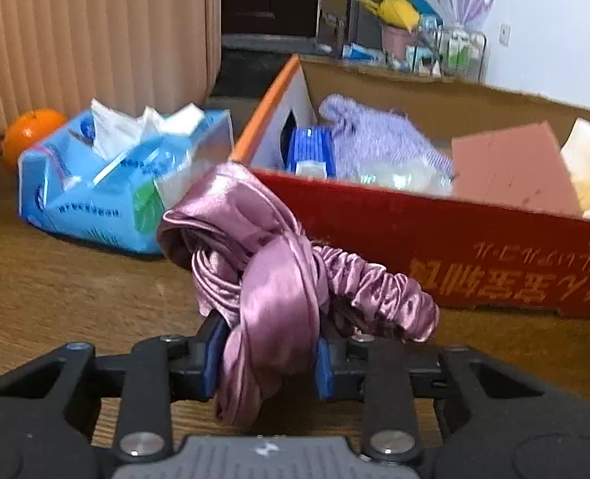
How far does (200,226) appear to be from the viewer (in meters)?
0.136

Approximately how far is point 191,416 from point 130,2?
298mm

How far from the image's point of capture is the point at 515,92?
355mm

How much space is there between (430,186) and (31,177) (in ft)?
0.803

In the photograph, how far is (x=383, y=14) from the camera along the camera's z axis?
2.337 metres

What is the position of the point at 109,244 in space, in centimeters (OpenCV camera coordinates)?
(-11.1, 0.4, 24.0)

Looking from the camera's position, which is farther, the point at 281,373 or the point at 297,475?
the point at 281,373

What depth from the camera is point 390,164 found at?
0.246 meters

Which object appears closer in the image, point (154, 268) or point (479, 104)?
point (154, 268)

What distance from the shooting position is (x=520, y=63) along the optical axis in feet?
4.552

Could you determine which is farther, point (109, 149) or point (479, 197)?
point (109, 149)

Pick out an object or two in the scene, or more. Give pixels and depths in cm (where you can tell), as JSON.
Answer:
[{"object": "purple knit", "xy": [380, 141], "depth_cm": 29.8}, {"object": "pink-topped sponge", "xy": [515, 170], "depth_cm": 22.4}, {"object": "pink suitcase", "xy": [71, 10], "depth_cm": 28.1}, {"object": "red box", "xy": [500, 256], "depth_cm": 19.5}, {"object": "blue tissue pack", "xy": [117, 181], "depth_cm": 23.4}, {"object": "orange", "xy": [34, 133]}]

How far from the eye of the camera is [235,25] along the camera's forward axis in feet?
14.056

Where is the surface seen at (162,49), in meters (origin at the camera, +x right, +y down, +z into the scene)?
(-0.105, -0.152, 0.308)

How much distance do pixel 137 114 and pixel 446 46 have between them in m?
1.710

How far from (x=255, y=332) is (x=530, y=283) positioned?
0.526 ft

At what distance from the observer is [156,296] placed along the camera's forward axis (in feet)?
0.725

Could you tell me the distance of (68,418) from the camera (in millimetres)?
67
